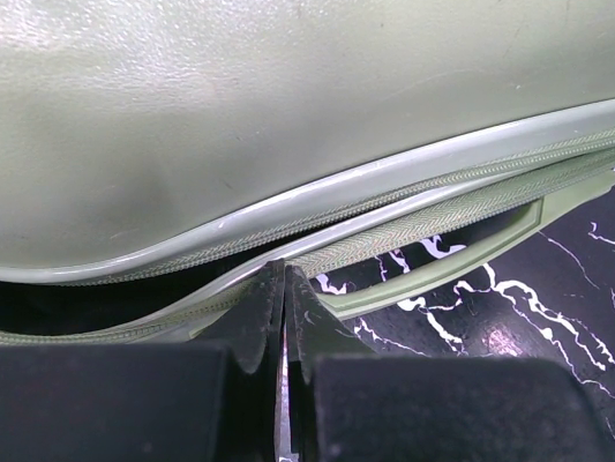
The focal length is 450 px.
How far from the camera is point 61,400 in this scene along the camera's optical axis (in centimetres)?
3.1

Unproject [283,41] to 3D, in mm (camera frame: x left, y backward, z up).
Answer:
(6, -106, 45)

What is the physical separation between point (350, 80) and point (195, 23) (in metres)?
0.042

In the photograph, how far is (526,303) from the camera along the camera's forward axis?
11.31 inches

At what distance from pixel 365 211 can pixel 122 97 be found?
0.085 m

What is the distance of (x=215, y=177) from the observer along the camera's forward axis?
0.119m

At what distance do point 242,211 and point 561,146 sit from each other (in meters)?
0.117

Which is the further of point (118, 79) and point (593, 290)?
point (593, 290)

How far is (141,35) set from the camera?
0.303 ft

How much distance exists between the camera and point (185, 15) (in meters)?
0.094

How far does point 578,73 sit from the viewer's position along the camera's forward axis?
13.7 cm

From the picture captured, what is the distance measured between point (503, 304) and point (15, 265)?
0.264 metres

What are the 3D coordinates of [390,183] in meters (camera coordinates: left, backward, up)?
(-0.027, -0.148, 0.016)

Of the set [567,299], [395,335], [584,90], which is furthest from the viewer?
[567,299]

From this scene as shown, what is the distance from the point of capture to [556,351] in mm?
281

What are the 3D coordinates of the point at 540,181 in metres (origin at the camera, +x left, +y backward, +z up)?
(-0.090, -0.176, 0.019)

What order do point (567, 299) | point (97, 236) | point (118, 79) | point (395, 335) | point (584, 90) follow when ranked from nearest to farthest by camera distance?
point (118, 79) < point (97, 236) < point (584, 90) < point (395, 335) < point (567, 299)

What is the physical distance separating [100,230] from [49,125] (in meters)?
0.031

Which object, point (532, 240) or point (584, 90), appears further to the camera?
point (532, 240)

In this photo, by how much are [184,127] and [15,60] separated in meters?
0.036

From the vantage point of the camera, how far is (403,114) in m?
0.131

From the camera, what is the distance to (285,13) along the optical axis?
0.103 meters

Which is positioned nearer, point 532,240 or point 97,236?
point 97,236
